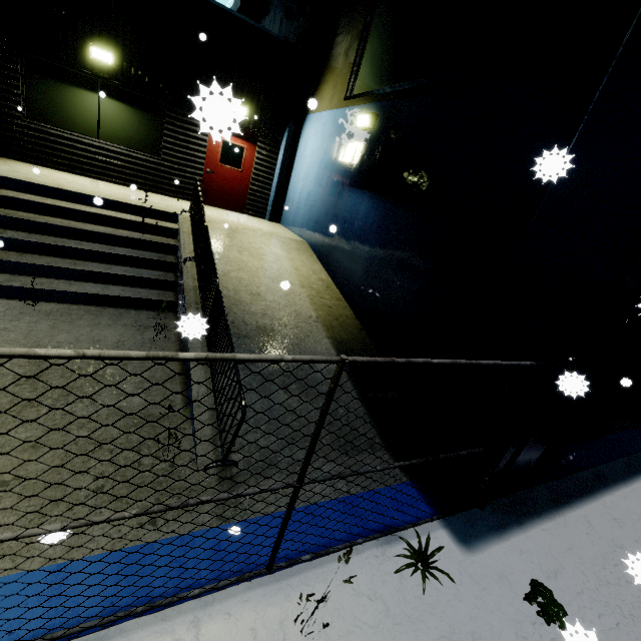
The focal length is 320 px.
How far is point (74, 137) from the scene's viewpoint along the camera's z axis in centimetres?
848

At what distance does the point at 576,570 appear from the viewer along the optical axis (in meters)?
3.55

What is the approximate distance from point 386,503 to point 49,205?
26.4 feet

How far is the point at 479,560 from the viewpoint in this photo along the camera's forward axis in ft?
10.9

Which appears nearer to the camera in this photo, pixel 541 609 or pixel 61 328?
pixel 541 609

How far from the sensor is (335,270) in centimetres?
800

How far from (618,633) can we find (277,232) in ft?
31.1

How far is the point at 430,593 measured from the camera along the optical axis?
2.88 m

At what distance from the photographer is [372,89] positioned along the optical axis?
24.2ft

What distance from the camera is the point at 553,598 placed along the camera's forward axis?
3.00m

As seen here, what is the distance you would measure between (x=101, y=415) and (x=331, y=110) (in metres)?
9.02

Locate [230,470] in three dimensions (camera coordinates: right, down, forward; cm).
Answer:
(-96, 161, 344)

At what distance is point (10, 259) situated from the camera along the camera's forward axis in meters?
5.40

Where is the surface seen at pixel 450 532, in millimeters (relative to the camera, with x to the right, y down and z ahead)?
(1431, 2337, 3535)

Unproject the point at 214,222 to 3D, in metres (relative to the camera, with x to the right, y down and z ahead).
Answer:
(-2.71, -2.51, 8.23)

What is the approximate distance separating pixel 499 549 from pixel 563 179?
397 cm

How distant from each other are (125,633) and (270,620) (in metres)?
0.97

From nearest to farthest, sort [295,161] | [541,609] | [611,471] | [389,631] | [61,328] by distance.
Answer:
[389,631] → [541,609] → [61,328] → [611,471] → [295,161]

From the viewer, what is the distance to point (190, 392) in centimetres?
412

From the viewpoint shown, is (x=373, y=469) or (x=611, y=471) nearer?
(x=373, y=469)

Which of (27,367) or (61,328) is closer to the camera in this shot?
(27,367)

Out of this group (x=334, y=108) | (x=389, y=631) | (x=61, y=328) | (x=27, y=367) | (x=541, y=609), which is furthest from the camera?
(x=334, y=108)

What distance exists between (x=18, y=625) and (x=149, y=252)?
6320 millimetres
